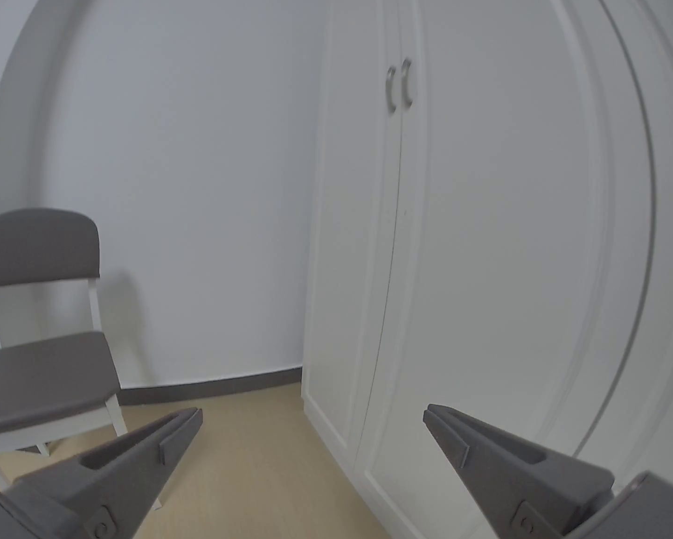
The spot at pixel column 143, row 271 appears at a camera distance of 0.712 m.
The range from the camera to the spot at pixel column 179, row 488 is 0.440 m.
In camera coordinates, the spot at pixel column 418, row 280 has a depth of 0.422 m.
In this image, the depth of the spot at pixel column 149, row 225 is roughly 0.703 m.
